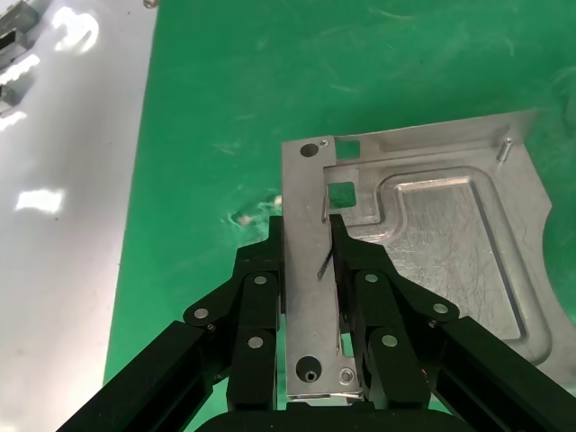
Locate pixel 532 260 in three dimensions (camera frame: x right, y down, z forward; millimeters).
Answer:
(97, 18, 156)

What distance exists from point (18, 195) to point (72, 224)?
103 mm

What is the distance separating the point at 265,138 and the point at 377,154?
0.235 ft

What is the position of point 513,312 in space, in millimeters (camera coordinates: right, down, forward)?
(87, 37, 151)

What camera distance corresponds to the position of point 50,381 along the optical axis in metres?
0.38

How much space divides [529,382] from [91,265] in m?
0.40

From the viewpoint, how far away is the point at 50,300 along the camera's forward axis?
1.311 ft

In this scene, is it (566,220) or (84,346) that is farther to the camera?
(84,346)

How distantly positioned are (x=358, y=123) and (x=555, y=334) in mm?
131

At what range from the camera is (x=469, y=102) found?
7.77 inches

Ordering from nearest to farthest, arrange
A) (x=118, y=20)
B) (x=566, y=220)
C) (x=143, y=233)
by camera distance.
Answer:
(x=566, y=220) < (x=143, y=233) < (x=118, y=20)

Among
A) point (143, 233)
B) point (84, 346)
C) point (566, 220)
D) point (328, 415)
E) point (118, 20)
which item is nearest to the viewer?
point (328, 415)

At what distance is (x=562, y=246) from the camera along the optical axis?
166 millimetres

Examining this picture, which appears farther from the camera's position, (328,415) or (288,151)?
(288,151)

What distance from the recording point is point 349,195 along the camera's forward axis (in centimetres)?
18.5

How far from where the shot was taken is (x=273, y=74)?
24.2cm

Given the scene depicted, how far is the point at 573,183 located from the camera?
0.17 meters

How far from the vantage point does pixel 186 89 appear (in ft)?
0.86

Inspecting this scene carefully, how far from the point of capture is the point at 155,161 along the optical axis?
0.25 m

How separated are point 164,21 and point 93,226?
223 millimetres

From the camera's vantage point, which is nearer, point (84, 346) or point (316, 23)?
point (316, 23)

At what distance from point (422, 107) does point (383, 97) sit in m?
0.02

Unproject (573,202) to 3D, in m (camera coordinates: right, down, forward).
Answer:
(0.123, -0.006, 0.170)
